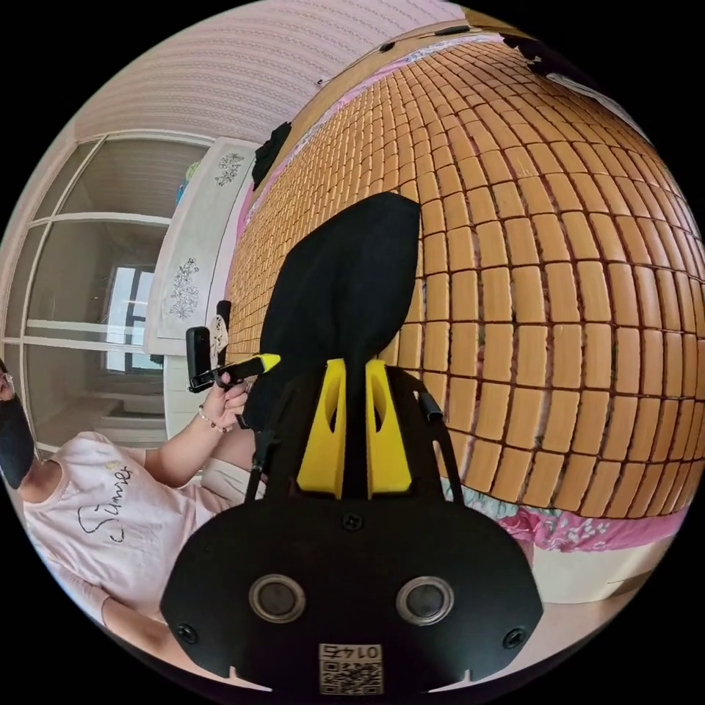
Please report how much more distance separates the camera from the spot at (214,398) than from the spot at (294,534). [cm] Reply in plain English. Something like 26.3 centimetres.
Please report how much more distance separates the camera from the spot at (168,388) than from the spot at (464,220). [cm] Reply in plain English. Something like 103.1 centimetres.
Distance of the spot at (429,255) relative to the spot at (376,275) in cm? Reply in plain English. I'd say 5.3 centimetres.
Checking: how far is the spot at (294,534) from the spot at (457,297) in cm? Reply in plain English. About 17.3 centimetres apart.
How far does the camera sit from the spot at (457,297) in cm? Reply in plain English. Its depth is about 14.7 centimetres.
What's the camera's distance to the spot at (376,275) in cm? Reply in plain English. 16.9 centimetres.
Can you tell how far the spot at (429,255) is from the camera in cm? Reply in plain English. Somewhere near 16.6 centimetres.
